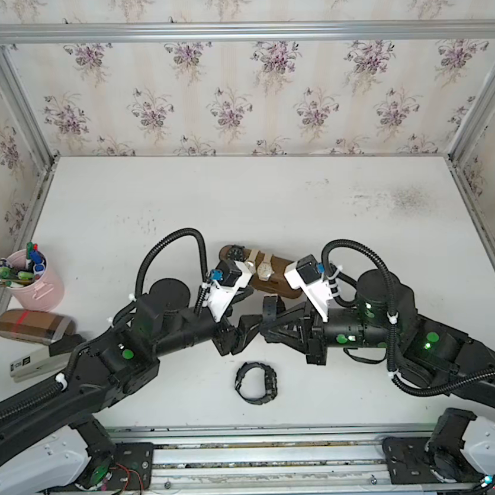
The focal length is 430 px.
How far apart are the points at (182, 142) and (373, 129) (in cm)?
53.6
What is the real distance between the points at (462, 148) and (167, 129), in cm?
82.6
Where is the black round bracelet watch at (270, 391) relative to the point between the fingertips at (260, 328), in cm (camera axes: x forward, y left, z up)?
11.0, -2.4, -14.6
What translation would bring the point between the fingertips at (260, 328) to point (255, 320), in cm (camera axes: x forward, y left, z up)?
-0.1, 0.7, 1.3
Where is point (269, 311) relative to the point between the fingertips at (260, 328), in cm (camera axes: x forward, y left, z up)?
-0.5, -1.4, 2.9
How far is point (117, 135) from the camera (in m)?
1.19
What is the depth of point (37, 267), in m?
0.85
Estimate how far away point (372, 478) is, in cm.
73.1
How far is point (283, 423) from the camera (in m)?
0.79
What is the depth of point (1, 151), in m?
1.04
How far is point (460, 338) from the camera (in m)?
0.56
